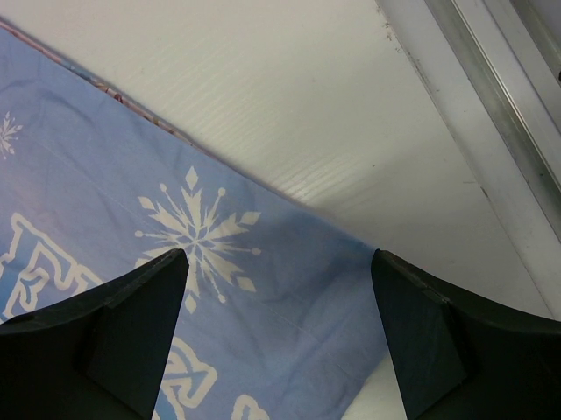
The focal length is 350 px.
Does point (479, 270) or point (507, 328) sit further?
point (479, 270)

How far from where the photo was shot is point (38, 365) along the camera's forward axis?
60 mm

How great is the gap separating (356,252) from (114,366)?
0.102 m

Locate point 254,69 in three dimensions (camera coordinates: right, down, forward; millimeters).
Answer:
(-11, -67, 165)

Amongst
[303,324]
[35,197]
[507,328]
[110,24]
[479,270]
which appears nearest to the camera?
[507,328]

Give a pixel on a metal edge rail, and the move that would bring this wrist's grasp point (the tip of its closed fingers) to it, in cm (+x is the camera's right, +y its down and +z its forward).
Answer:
(509, 87), offset (9.3, -6.9, -1.2)

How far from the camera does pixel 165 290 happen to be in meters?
0.123

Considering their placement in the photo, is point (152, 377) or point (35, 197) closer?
point (152, 377)

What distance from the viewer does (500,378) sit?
2.43 inches

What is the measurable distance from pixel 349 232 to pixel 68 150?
0.167 meters

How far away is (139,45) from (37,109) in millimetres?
81

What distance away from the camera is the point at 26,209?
0.702 ft

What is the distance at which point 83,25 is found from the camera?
197 mm

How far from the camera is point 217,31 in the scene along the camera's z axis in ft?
0.559

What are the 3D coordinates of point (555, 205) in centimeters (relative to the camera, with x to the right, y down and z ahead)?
(10.9, -0.1, 13.3)

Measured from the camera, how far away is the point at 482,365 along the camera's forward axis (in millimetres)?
67

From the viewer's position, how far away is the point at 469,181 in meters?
0.139

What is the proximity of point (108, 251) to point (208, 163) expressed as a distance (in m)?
0.081
